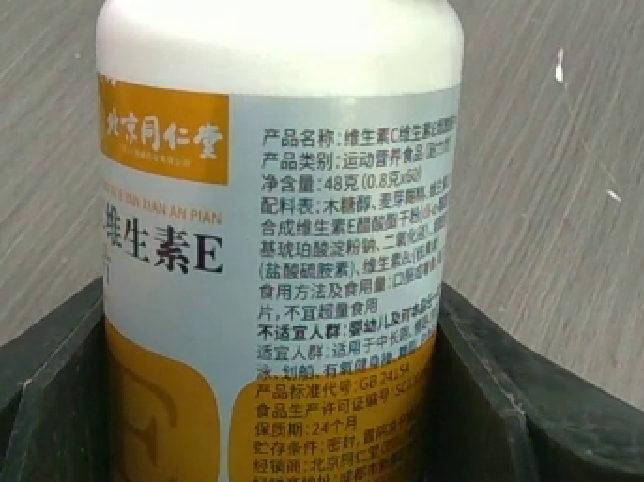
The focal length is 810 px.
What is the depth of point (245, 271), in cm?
9.6
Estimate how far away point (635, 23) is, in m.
0.502
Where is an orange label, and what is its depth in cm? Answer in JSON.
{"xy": [162, 124], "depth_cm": 9.5}
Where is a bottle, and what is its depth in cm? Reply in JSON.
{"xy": [278, 45], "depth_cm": 9.0}
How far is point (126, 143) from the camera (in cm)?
9.9
